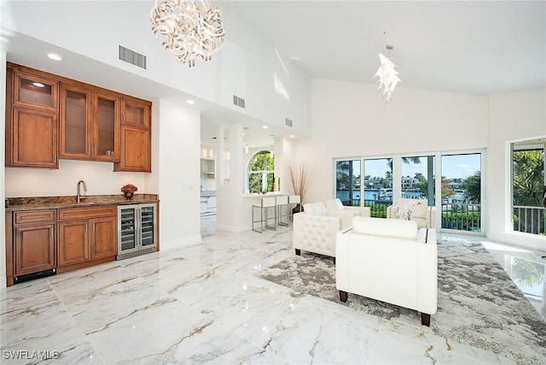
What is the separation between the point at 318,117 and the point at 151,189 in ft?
18.2

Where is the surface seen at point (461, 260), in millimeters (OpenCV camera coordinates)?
(3127, 1285, 3928)

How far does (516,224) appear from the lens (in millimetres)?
5156

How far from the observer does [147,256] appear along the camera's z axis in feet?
13.6

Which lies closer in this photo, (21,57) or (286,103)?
(21,57)

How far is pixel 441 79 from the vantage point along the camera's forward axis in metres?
5.06

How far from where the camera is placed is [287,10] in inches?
175

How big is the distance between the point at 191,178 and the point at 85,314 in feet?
9.68

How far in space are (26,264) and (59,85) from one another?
2477 mm

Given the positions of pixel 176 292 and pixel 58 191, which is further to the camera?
pixel 58 191

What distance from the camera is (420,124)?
20.2 ft

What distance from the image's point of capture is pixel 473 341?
1941 mm

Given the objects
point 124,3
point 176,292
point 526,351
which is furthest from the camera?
point 124,3

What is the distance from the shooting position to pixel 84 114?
12.3 ft

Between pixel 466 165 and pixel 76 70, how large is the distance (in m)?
7.94

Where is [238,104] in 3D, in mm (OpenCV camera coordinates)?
(-751, -1688, 5160)

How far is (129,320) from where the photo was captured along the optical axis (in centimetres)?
222

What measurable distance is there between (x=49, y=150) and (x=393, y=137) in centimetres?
728

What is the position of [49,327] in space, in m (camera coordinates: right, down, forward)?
(-1.99, 1.29, 2.11)

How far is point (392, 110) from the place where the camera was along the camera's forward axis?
6.53m

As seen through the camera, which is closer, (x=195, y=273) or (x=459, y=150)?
(x=195, y=273)

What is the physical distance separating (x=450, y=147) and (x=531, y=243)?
245 cm

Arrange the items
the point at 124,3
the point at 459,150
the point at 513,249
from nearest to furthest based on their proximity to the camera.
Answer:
the point at 124,3
the point at 513,249
the point at 459,150
